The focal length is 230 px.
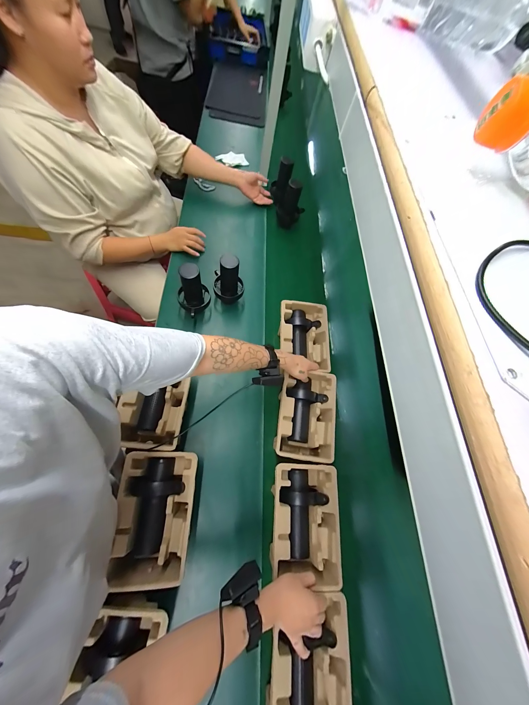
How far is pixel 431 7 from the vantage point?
0.26m

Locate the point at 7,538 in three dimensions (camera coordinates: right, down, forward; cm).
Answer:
(-18.2, 13.2, 16.5)

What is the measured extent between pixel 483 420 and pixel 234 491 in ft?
2.49

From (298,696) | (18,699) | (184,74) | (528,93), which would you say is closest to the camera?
(528,93)

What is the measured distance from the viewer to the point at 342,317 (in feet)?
5.35

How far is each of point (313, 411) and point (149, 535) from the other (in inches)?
17.69

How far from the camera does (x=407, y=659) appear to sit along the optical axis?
2.239 ft

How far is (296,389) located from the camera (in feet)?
2.05

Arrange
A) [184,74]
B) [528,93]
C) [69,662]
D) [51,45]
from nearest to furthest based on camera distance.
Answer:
1. [528,93]
2. [69,662]
3. [51,45]
4. [184,74]

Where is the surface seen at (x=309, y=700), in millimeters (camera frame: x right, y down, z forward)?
(80, 624, 416)

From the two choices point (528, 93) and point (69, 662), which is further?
point (69, 662)

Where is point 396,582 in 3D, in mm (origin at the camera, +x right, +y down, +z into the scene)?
(474, 828, 836)

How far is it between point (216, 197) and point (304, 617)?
1.35 meters

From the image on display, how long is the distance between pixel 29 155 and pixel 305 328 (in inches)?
31.53

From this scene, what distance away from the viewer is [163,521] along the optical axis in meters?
0.48

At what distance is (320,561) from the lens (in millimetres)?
476

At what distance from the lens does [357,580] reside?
2.978ft

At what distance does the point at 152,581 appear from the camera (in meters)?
0.43

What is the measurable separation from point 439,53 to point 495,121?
0.30 meters

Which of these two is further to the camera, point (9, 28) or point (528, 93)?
point (9, 28)

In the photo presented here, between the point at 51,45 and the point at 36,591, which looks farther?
the point at 51,45

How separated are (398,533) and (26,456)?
126.4cm

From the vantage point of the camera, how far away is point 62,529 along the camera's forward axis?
0.22 meters
